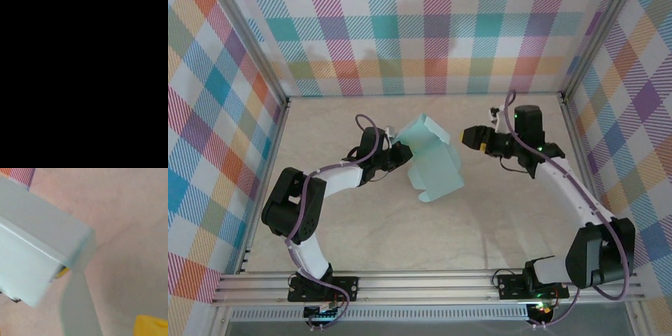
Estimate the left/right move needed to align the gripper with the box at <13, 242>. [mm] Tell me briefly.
Approximately 38 mm left.
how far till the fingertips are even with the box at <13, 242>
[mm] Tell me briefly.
63 mm or so.
